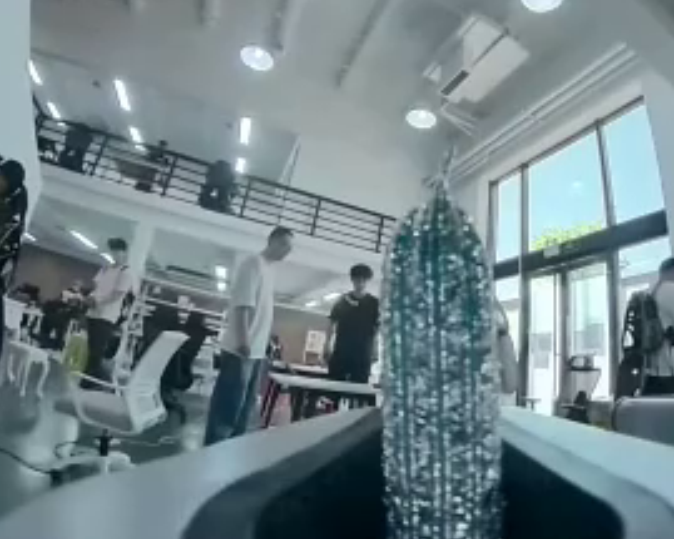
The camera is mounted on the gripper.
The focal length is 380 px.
If I'm looking through this camera, how far away is the spot at pixel 134,164? Give it in m.
=> 5.29
please estimate depth for the spot at pixel 502,226
Give it in m.
=> 5.26
Find the difference in distance from the camera, the spot at pixel 504,229 versus the spot at pixel 612,209. Give it in m.
=> 1.71
Say which is more distant from the camera: the spot at pixel 367,221 or the spot at pixel 592,109.
=> spot at pixel 367,221
Find the depth of the spot at pixel 329,284. Give it in m.
=> 6.09
What's the distance between the spot at pixel 504,229 and the spot at pixel 367,221? Give it in m.
=> 2.21
